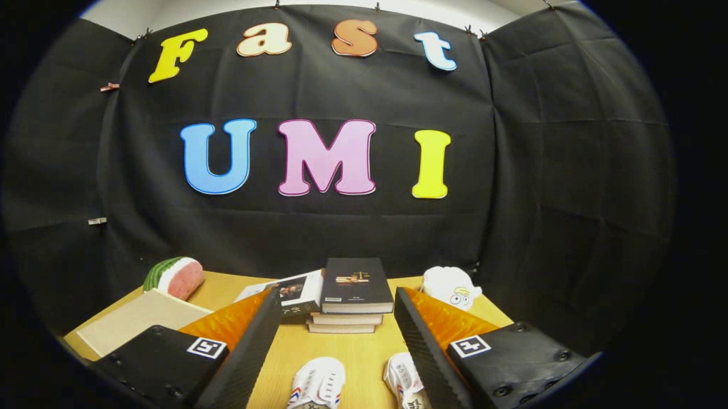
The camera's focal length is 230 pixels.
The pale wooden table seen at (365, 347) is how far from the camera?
43.3 cm
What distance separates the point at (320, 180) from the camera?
82.4 cm
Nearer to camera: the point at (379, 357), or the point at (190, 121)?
The point at (379, 357)
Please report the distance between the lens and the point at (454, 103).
89.0 cm
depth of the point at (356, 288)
51.5 cm
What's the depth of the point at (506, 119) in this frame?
89.7 cm
